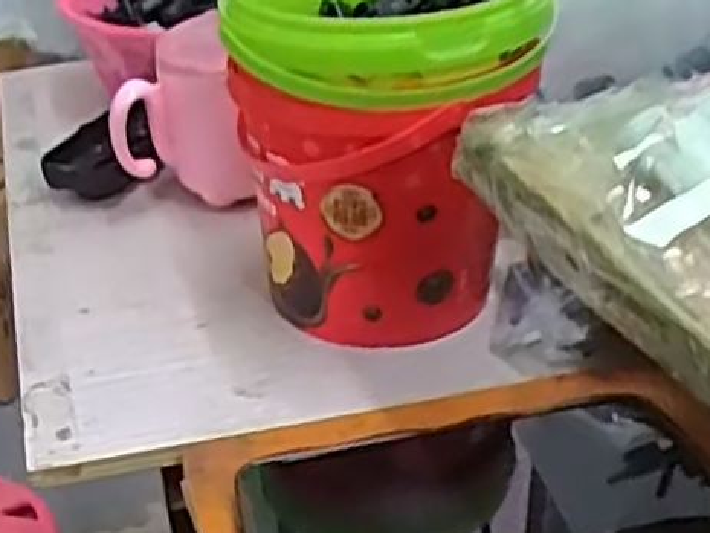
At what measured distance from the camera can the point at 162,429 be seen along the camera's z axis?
44.1 cm

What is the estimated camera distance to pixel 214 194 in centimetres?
65.9

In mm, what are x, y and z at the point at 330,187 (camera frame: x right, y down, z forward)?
(-12, -32, 443)

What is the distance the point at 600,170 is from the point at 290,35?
154mm

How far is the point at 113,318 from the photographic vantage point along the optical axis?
1.699 feet

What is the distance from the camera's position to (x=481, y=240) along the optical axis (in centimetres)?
48.1

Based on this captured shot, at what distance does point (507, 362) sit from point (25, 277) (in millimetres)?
255

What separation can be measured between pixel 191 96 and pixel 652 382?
279 mm

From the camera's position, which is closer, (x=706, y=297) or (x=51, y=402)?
(x=706, y=297)

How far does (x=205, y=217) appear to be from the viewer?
603mm

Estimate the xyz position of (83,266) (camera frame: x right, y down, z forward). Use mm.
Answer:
(-150, 0, 565)

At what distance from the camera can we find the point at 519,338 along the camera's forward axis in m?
0.49

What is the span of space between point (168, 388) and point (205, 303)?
0.215 ft

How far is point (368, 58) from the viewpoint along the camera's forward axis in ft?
1.34

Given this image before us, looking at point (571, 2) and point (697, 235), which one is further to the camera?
point (571, 2)

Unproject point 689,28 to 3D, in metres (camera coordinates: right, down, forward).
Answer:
(0.148, -0.107, 0.526)

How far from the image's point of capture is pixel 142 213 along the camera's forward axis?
61.2 cm

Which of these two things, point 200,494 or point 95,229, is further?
point 95,229

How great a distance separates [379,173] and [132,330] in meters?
0.15

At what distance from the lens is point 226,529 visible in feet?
1.26

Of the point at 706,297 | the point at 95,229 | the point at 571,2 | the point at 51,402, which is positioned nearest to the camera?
the point at 706,297

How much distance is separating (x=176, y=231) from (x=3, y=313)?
1034mm

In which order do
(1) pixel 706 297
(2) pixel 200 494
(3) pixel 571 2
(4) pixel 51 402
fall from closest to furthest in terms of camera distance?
1. (1) pixel 706 297
2. (2) pixel 200 494
3. (4) pixel 51 402
4. (3) pixel 571 2
